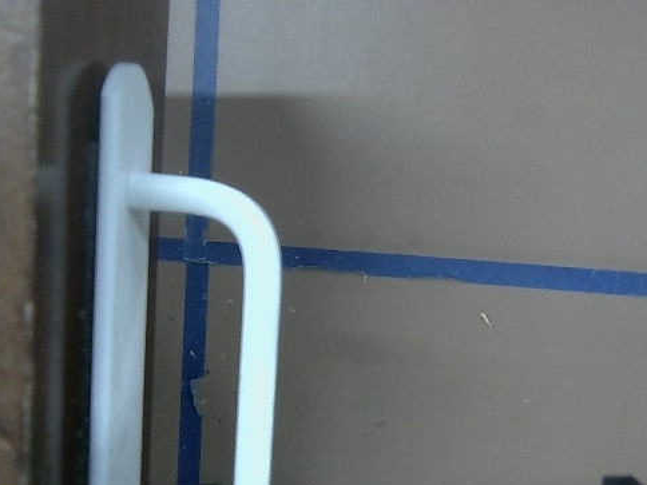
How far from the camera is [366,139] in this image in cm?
25.5

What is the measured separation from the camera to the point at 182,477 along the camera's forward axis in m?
0.268

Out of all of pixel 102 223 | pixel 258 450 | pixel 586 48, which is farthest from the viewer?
pixel 586 48

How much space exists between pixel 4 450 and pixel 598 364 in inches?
8.72

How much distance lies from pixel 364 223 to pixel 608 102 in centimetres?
10.9

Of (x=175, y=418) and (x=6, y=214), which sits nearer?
(x=6, y=214)

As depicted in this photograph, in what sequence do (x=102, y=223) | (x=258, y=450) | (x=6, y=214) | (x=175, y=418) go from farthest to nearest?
(x=175, y=418) > (x=258, y=450) > (x=102, y=223) > (x=6, y=214)

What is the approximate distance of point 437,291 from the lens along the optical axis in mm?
253

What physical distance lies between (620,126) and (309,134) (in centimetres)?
12.5

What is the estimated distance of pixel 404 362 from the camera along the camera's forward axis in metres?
0.256

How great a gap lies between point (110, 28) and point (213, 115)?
5.62 inches

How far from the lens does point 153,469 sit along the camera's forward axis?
270 millimetres

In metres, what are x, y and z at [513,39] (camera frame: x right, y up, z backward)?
(0.076, 0.081, -0.247)

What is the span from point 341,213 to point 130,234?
14.3 cm

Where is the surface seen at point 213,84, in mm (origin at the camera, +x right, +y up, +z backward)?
(-45, 65, -262)

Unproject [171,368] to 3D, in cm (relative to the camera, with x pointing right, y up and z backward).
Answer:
(-6.5, -5.4, -26.7)

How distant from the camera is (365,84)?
25.4 cm

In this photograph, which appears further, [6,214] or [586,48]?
[586,48]

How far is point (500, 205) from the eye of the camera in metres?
0.249

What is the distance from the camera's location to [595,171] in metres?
0.245

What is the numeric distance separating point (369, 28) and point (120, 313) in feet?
0.578

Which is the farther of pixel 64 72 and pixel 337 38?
pixel 337 38

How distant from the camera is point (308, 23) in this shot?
25.6 centimetres
